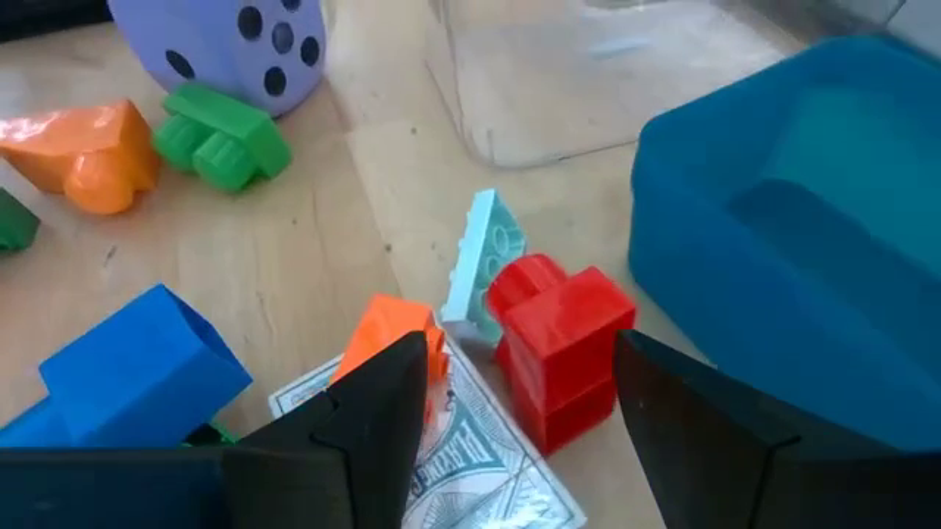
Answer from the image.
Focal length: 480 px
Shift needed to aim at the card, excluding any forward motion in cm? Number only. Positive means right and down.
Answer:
-2.1, 5.0
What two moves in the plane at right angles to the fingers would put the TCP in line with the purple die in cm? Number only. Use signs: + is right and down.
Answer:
-12.9, -7.8
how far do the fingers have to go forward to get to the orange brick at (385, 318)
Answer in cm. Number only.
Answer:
3.1
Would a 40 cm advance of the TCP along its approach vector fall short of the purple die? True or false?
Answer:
false
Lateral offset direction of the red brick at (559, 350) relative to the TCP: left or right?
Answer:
right
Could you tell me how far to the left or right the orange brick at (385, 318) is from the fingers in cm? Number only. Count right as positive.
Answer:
-3.7
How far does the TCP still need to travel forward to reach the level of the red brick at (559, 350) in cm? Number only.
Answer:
0.9
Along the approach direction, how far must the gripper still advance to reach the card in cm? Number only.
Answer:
2.4
